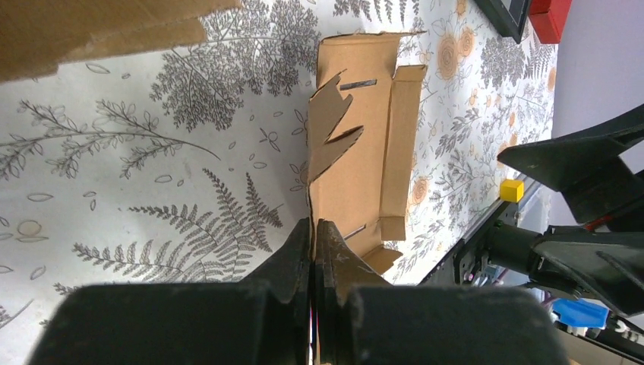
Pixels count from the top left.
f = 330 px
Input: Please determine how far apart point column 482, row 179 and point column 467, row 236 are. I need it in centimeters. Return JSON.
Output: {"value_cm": 8.3}
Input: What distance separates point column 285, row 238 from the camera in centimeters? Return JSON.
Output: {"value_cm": 23.9}
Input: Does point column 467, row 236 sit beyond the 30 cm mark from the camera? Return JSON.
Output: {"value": true}
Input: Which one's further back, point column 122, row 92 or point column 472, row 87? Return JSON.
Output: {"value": "point column 472, row 87"}
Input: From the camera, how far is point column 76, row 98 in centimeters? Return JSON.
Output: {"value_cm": 14.5}
